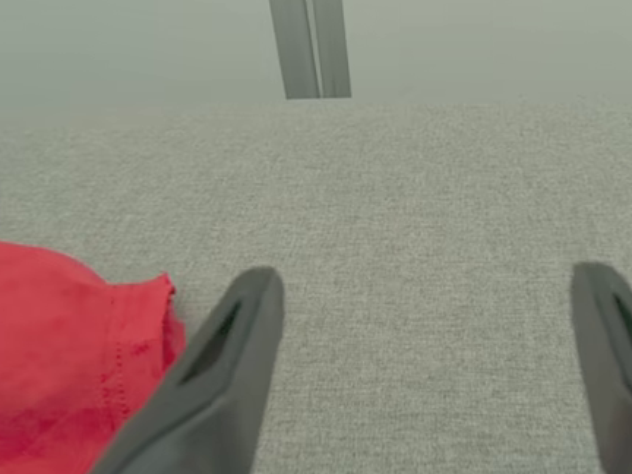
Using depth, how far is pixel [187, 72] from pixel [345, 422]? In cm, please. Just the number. 66.5
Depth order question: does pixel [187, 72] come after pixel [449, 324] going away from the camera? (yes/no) yes
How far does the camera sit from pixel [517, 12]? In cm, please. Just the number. 73.0
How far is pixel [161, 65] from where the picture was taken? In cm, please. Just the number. 83.8
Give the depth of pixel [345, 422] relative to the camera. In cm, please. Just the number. 24.1
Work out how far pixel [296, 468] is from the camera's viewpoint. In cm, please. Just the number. 22.9
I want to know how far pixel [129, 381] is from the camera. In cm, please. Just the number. 23.1
